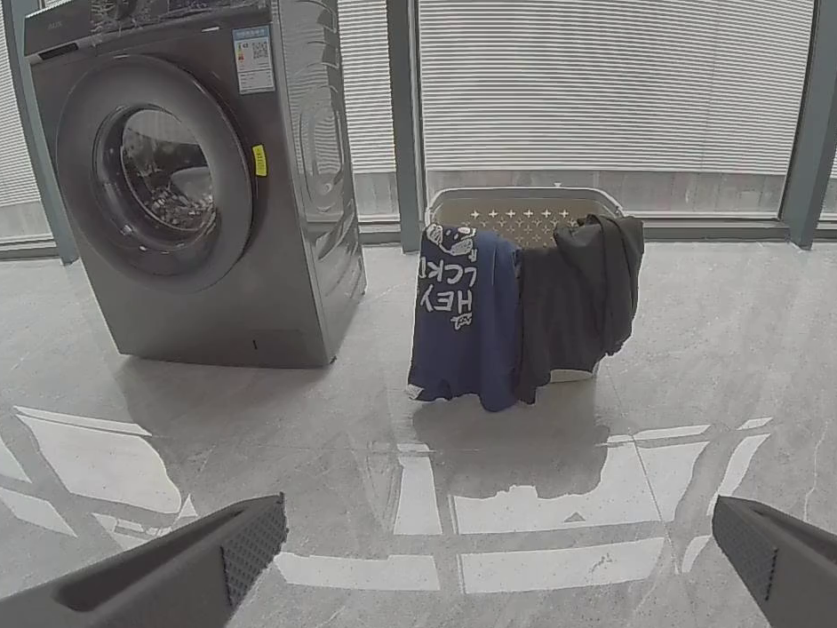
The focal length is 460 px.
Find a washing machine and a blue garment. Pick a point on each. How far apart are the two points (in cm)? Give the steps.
Washing machine: at (193, 87), depth ~ 67.8 cm
Blue garment: at (465, 291), depth ~ 80.1 cm
Difference across the image ~ 58.1 cm
Depth difference = 80.1 - 67.8 = 12.3 cm
Distance = sqrt(difference across the image**2 + depth difference**2) = sqrt(58.1**2 + 12.3**2) = 59.4 cm
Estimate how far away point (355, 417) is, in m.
0.873
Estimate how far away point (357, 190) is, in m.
1.600
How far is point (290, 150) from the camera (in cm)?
77.2
